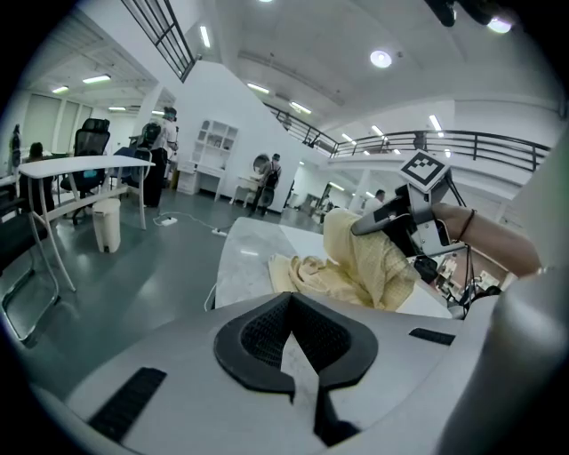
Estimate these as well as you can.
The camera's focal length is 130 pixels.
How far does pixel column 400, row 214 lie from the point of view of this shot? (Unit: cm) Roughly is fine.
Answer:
Maybe 18 centimeters.
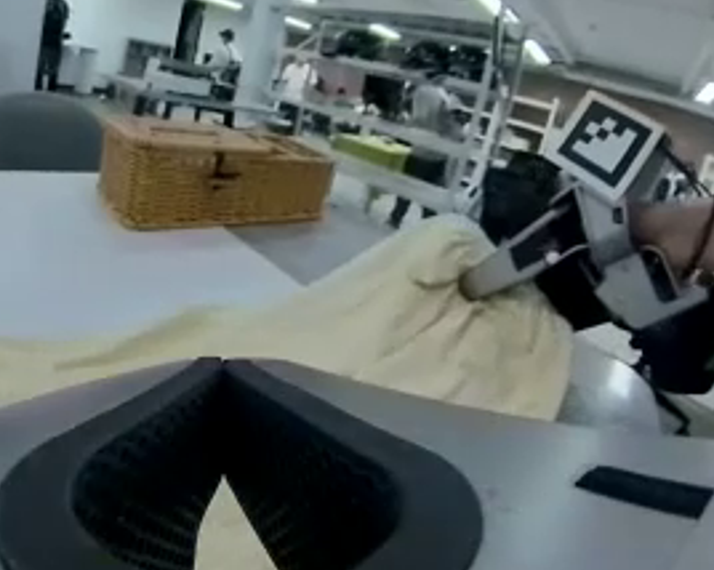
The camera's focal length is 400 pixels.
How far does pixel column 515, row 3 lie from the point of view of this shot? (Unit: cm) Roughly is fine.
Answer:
Maybe 413 centimeters.
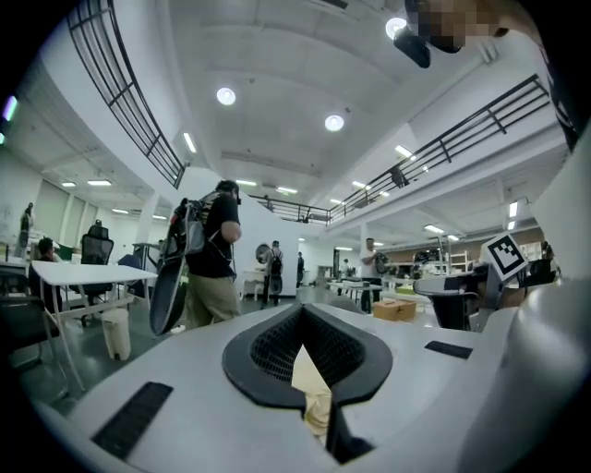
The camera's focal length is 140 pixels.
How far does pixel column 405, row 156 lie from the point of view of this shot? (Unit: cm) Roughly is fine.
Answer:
Maybe 470 centimeters.
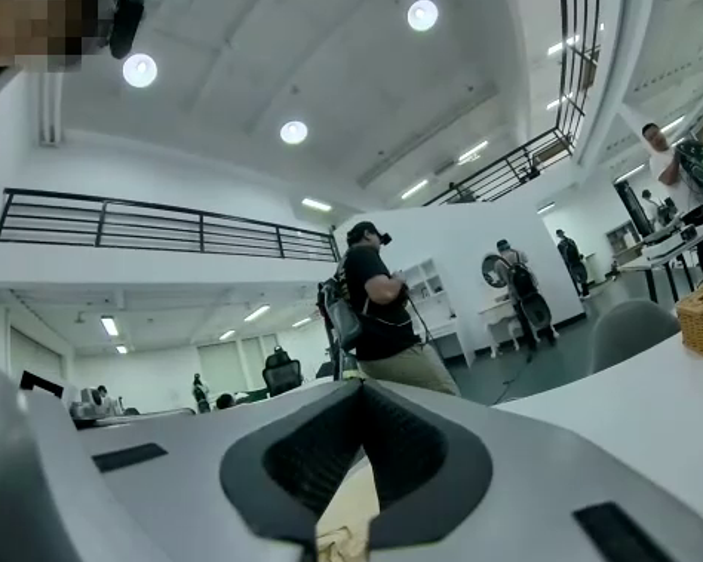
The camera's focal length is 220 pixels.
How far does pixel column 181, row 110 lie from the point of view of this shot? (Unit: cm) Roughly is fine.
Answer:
Maybe 332 centimeters.
